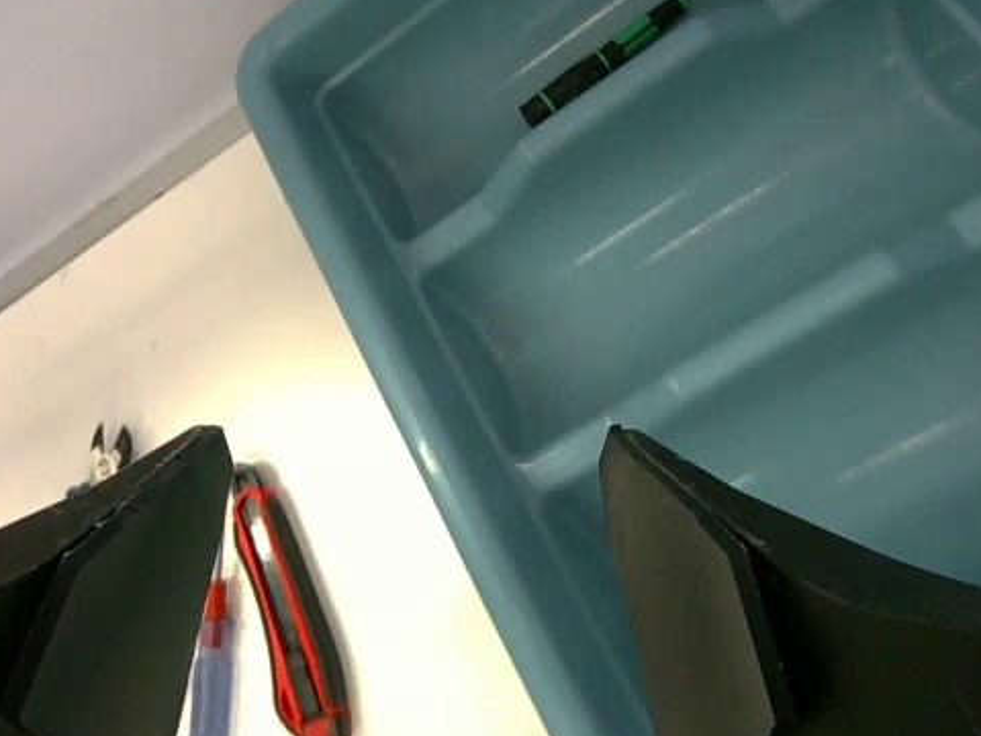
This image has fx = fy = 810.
1. Is the utility knife at (293, 632)'s pixel x-coordinate less than half the image width?
yes
2. Were the photo reflected across its horizontal midline, where would the utility knife at (293, 632) end up, left or right?
left
